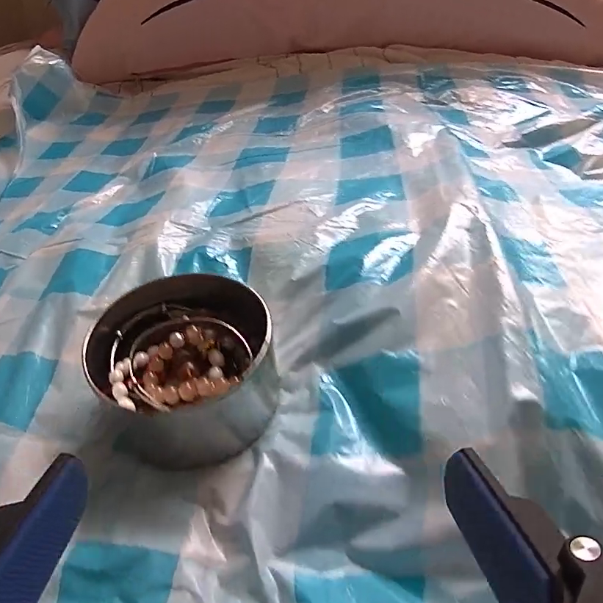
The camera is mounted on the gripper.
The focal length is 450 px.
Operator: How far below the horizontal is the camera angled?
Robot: 42°
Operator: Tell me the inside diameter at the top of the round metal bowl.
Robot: 9.3 centimeters
